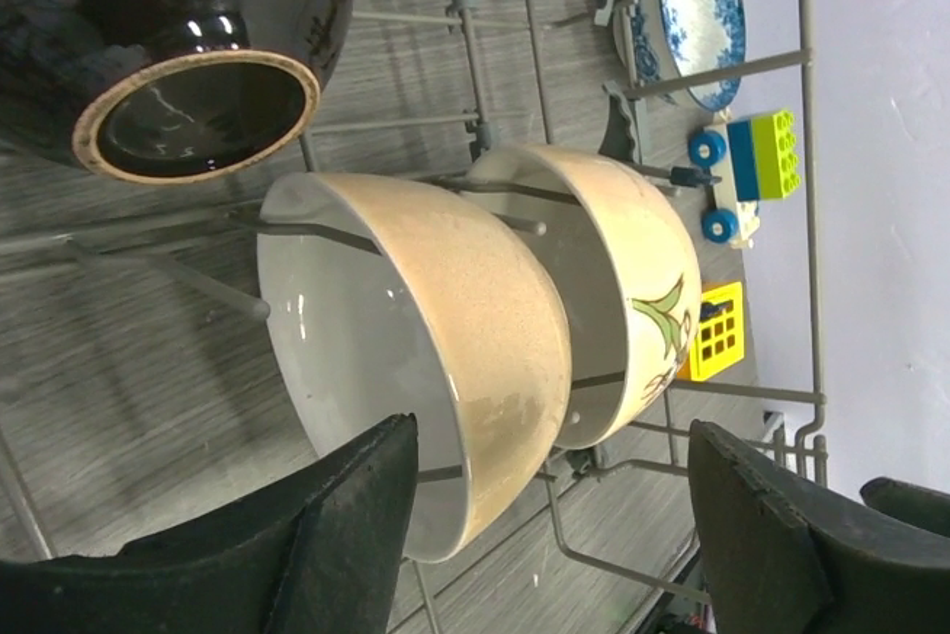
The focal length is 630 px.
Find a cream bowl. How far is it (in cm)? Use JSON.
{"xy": [435, 291], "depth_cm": 13.6}
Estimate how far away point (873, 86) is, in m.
0.505
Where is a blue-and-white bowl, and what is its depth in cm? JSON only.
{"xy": [686, 32], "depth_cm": 42.5}
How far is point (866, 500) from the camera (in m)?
0.273
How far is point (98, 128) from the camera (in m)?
0.121
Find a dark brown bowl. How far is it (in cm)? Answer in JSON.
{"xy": [147, 90], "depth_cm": 12.0}
